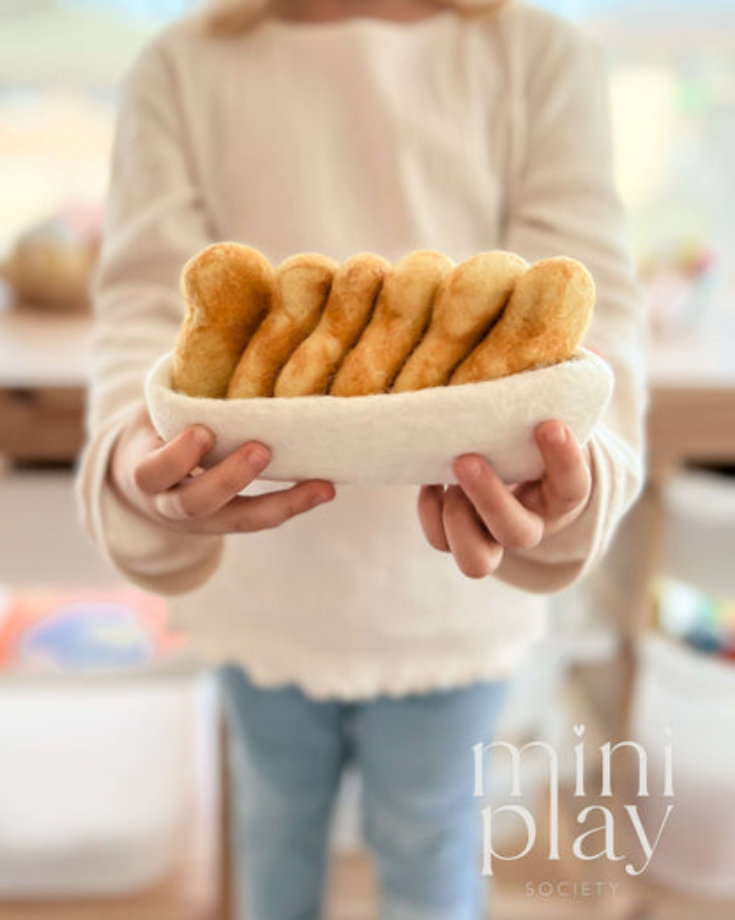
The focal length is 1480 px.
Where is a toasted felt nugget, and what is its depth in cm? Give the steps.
Location: (219, 315)
Edges: (193, 394), (241, 246)
Size in pixels = √((241 − 193)² + (394 − 246)²) = 156 px
Real size ≈ 5.8 cm
Distance from the camera = focal length × real size / size in pixels = 1480 × 5.8 / 156 = 55.0 cm
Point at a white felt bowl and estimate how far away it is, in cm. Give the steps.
Location: (396, 424)
Edges: (159, 431), (601, 414)
Size in pixels = √((601 − 159)² + (431 − 414)²) = 442 px
Real size ≈ 16.7 cm
Distance from the camera = focal length × real size / size in pixels = 1480 × 16.7 / 442 = 55.9 cm
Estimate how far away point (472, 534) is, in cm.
59.1
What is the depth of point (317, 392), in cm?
55.7
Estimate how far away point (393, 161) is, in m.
0.755
